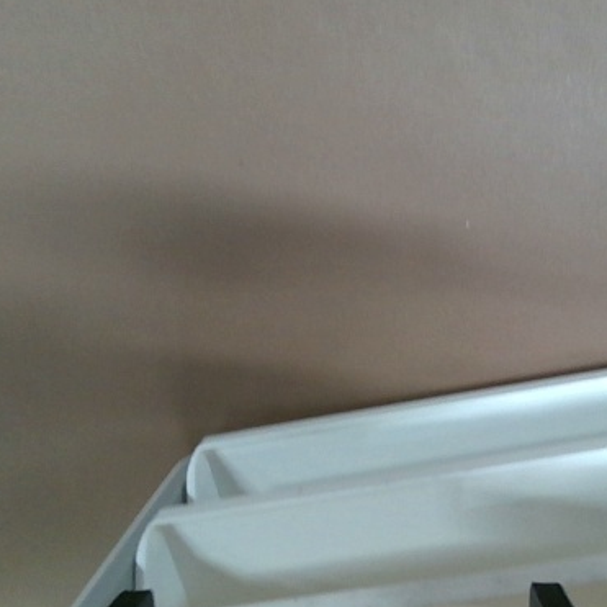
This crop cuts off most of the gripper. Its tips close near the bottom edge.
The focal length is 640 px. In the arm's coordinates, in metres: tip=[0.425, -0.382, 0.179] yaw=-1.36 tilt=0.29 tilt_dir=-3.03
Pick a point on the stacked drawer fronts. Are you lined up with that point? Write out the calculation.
Stacked drawer fronts: at (481, 534)
Spot straight below the gripper: (375, 353)
Gap right in the picture ≈ 0.047 m
Gap up in the picture ≈ -0.044 m
Picture right, in the arm's axes = (cos(yaw), sin(yaw)) = (cos(-1.36), sin(-1.36)) = (0.209, -0.978)
Picture up, in the arm's axes = (-sin(yaw), cos(yaw)) = (0.978, 0.209)
Move = gap right × picture right + gap up × picture up = 0.047 × (0.209, -0.978) + (-0.044) × (0.978, 0.209) = (-0.033, -0.055) m
New position = tip + move = (0.425, -0.382) + (-0.033, -0.055) = (0.392, -0.437) m
Length of the move = √((-0.033)² + (-0.055)²) = 0.064 m
Lined up (within 0.02 m)? 0.064 ≥ 0.02, so no
